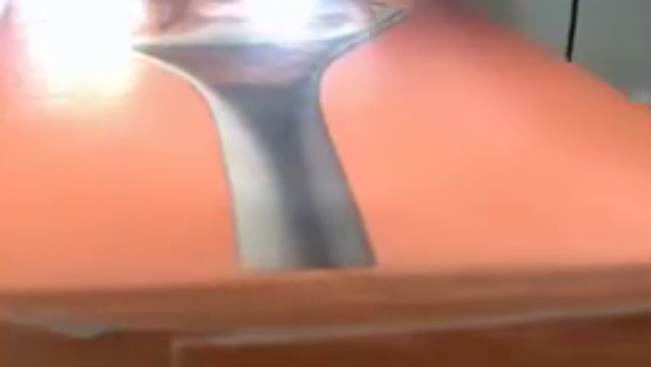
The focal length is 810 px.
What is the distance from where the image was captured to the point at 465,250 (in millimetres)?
46

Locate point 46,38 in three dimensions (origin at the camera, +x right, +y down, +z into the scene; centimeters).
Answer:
(-2.7, -1.4, 7.6)

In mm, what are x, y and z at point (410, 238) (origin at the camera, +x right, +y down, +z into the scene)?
(4, 3, 46)

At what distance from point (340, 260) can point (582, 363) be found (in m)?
0.014

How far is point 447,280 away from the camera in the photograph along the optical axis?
0.142 feet

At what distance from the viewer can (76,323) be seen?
0.039 metres

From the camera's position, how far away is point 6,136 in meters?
0.057

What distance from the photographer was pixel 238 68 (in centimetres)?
6.7

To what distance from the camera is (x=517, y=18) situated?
8.026 feet

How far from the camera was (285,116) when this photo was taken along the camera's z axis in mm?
60

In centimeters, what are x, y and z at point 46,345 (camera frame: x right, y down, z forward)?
(-1.4, 0.8, 3.9)

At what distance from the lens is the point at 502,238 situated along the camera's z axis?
47 mm

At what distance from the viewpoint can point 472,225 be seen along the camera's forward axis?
0.157ft
